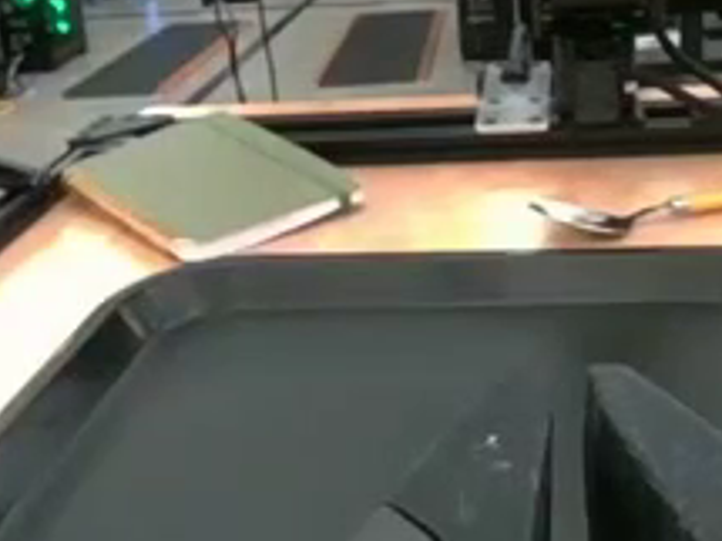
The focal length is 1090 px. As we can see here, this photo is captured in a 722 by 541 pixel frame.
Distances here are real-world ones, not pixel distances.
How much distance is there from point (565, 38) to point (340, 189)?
0.191 m

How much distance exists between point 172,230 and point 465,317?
0.204 meters

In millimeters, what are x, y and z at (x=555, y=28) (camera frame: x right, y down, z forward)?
(132, -163, 720)

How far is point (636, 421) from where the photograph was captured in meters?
0.090

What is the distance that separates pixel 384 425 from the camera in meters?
0.439

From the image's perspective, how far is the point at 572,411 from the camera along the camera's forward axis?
433mm

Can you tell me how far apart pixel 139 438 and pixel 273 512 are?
85 mm

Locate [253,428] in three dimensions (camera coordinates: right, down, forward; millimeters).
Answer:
(-42, 64, 451)

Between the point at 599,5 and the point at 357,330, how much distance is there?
0.309 m

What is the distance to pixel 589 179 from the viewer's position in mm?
681

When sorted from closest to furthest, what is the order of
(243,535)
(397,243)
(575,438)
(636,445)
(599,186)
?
(636,445)
(243,535)
(575,438)
(397,243)
(599,186)

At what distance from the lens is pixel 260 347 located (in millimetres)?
515

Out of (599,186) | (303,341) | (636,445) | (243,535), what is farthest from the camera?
(599,186)

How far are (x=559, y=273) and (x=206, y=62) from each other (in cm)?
437.9

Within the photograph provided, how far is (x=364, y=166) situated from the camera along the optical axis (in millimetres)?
753

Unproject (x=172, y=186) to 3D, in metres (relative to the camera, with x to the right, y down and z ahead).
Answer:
(-0.115, -0.053, 0.694)

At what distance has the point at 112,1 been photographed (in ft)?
19.943

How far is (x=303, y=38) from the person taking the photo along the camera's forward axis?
15.203ft

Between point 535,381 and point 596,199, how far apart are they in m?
0.220

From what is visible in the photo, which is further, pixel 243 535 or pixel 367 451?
pixel 367 451

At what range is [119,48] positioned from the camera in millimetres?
5247

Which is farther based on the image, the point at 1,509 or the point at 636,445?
the point at 1,509
